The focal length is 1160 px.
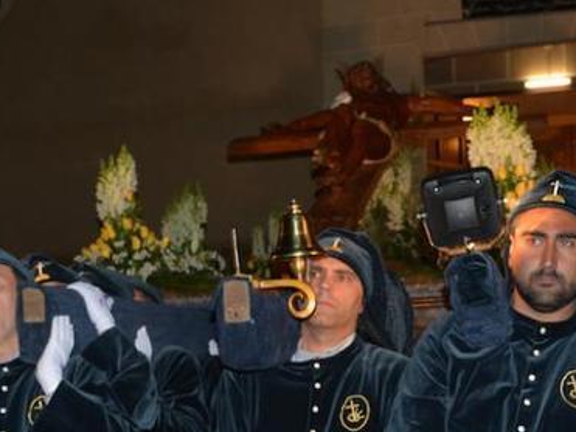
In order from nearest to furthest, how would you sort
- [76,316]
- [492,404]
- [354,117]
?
1. [492,404]
2. [76,316]
3. [354,117]

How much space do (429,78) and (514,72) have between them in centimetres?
95

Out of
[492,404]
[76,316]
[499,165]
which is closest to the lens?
[492,404]

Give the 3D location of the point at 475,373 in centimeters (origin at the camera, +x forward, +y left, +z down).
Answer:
(334, -53, 45)

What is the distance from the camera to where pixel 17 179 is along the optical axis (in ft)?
50.2

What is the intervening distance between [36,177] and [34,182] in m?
0.06

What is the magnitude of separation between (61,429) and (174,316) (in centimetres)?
109

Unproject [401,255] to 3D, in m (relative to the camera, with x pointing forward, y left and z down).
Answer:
(8.31, -0.80, 0.28)

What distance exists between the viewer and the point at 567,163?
19.2 m

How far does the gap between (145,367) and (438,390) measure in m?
1.09

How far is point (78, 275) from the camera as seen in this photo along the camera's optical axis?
15.1 feet

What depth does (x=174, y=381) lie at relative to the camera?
4620 mm

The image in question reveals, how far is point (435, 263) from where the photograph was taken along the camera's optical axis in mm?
8147

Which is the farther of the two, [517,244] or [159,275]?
[159,275]

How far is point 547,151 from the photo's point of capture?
19325 mm

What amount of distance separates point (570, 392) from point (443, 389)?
1.14ft

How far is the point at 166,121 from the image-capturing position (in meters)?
14.7

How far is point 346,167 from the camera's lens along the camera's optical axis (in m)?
9.01

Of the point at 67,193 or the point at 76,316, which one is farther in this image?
the point at 67,193

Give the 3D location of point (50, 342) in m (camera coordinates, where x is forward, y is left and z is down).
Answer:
(3.87, 0.80, 0.43)

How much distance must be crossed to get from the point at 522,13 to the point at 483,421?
10641 mm

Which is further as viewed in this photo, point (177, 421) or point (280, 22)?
point (280, 22)

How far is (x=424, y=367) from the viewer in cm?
339
